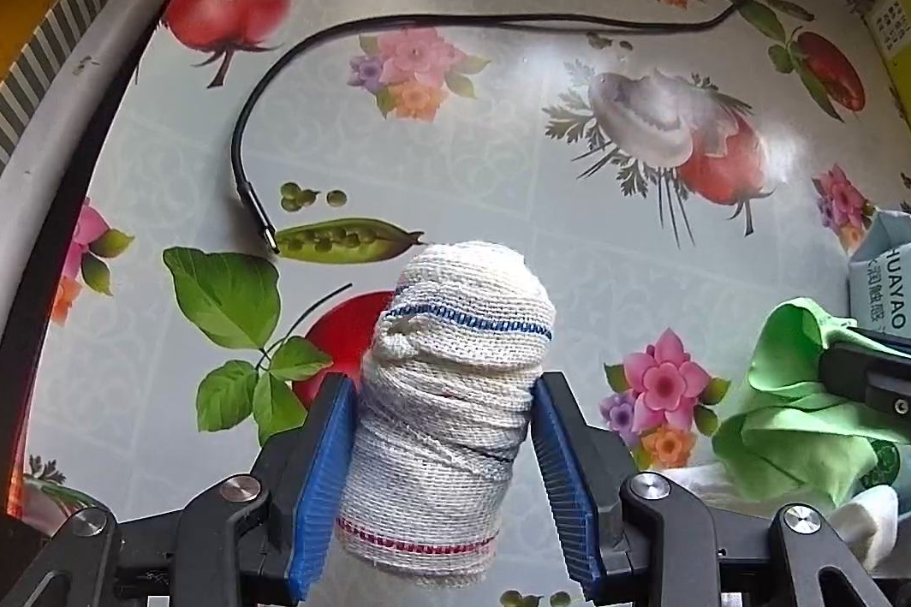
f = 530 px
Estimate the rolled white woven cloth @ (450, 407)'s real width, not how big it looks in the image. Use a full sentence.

The rolled white woven cloth @ (450, 407) is roughly 4 cm across.

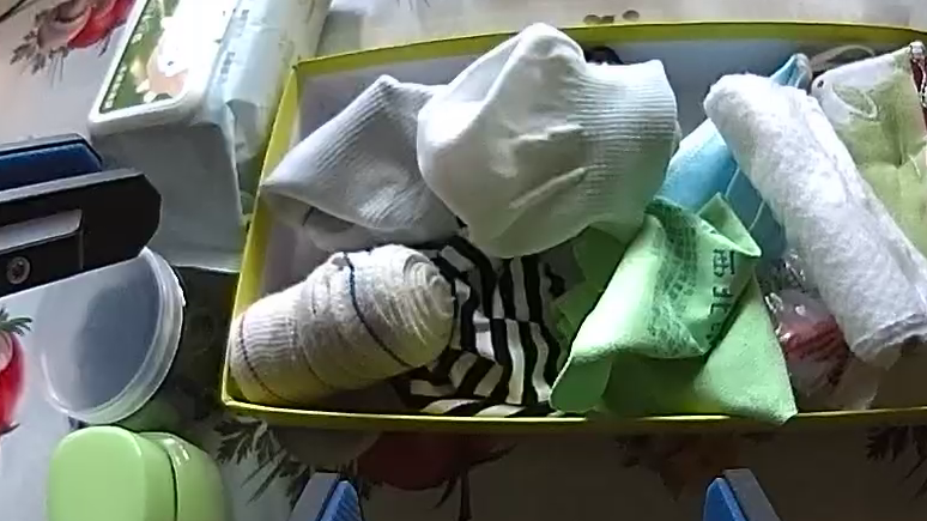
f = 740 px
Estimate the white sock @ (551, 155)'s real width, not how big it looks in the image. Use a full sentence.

The white sock @ (551, 155) is roughly 8 cm across.

